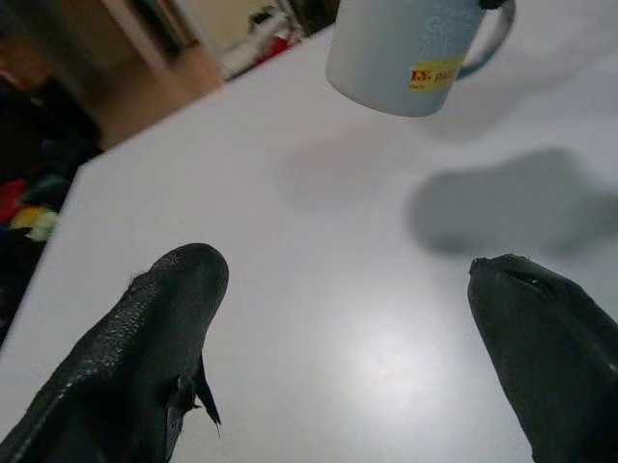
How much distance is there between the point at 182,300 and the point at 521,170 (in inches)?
9.85

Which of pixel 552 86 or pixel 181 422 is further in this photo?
pixel 552 86

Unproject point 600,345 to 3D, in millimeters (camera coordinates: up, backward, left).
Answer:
(-18, -63, -46)

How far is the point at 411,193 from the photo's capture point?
0.920 ft

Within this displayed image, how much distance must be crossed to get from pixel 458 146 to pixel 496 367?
0.759 feet

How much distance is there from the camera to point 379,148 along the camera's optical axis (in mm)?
325

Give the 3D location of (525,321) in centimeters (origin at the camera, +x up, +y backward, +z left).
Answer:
(-1.8, -7.8, -4.2)

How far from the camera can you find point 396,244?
0.844ft

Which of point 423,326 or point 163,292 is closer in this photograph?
point 163,292

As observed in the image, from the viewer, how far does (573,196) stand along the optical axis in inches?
9.15

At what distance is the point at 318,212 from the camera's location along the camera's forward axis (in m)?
0.303

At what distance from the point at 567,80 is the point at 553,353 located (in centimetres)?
30.1

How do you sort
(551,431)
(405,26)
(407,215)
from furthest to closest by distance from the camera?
(407,215) → (405,26) → (551,431)

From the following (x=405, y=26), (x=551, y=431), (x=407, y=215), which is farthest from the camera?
(x=407, y=215)

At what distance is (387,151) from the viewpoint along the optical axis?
318 mm

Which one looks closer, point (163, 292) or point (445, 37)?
point (163, 292)

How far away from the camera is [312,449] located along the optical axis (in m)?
0.194

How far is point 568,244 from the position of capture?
0.708 feet

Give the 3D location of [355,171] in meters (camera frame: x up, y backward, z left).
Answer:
(0.049, -0.317, -0.034)

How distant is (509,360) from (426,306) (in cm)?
13.9

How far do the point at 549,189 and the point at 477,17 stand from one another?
4.49 inches

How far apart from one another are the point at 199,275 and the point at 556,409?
0.240 feet

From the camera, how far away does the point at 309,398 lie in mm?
212
